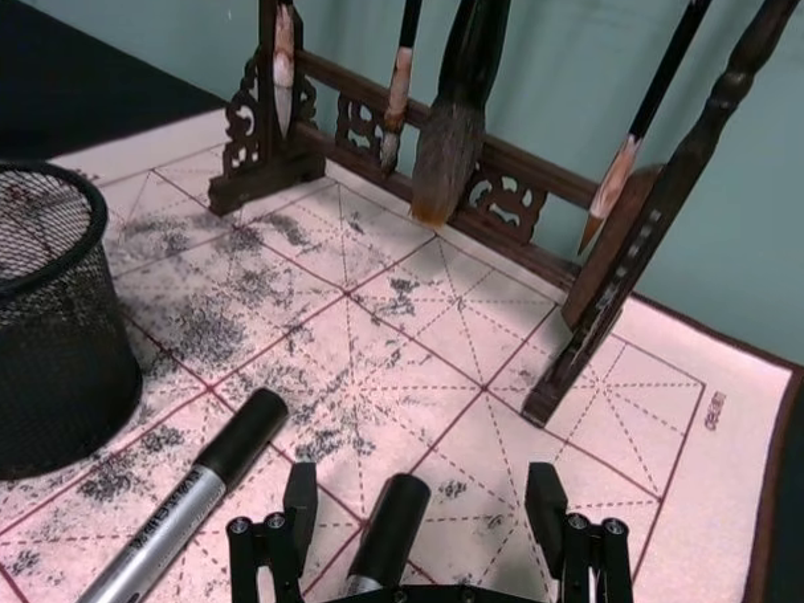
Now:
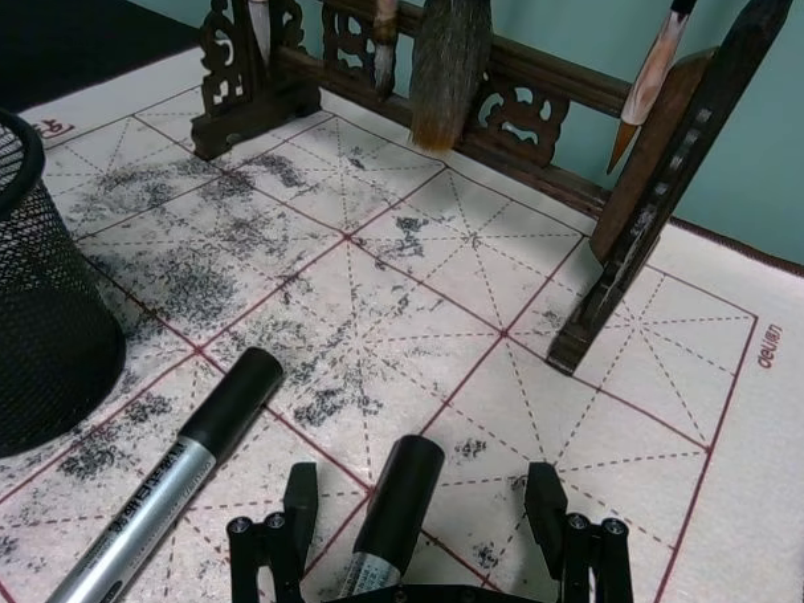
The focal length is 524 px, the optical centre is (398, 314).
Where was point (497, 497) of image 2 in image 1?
[475, 534]
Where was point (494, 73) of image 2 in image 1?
[485, 165]
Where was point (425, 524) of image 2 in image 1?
[412, 554]
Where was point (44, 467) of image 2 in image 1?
[65, 488]
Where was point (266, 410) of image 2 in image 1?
[271, 446]
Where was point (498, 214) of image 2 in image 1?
[481, 280]
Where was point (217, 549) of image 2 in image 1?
[223, 570]
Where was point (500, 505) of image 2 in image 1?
[477, 541]
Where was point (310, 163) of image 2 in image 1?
[314, 224]
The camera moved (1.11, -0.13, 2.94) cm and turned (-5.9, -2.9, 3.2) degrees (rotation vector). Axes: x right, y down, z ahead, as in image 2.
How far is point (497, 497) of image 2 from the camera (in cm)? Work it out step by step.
Same point in image 1: (475, 534)
Lens distortion: small
Without the rotation = (475, 534) rotated by (5.9, 2.9, -3.2) degrees = (509, 469)
Parallax in y = 469 - 497 = -28 px
Pixels from centre = 469 - 314 = 155 px
Depth = (focal length * move down - pixels from centre * move ahead) / parallax = (524 * (-0.13) - 155 * 2.94) / (-28) = (-68.12 - 455.7) / (-28) = -523.82 / (-28) = 18.7 cm
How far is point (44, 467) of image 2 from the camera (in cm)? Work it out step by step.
Same point in image 1: (65, 488)
Lens distortion: small
Without the rotation = (65, 488) rotated by (5.9, 2.9, -3.2) degrees = (118, 442)
Parallax in x = 118 - 44 = 74 px
Pixels from centre = 118 - 398 = -280 px
Depth = (focal length * move right - pixels from centre * move ahead) / parallax = (524 * 1.11 - (-280) * 2.94) / 74 = (581.64 - (-823.2)) / 74 = 1404.84 / 74 = 19.0 cm
